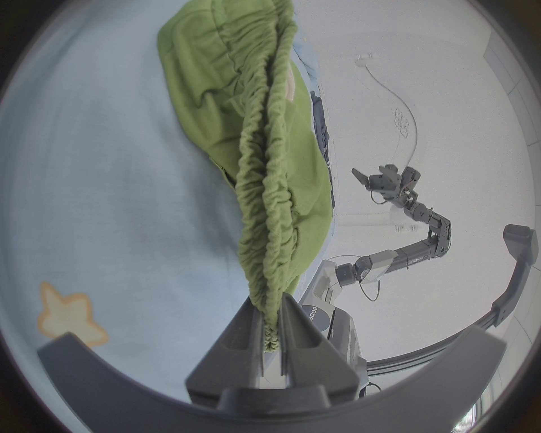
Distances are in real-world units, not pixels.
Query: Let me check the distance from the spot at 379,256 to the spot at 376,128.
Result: approximately 85.8 cm
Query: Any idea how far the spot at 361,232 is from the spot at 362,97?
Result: approximately 96.5 cm
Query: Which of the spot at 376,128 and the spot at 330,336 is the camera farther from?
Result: the spot at 376,128
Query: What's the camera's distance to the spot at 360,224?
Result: approximately 87.6 cm
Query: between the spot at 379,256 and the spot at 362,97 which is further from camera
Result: the spot at 362,97
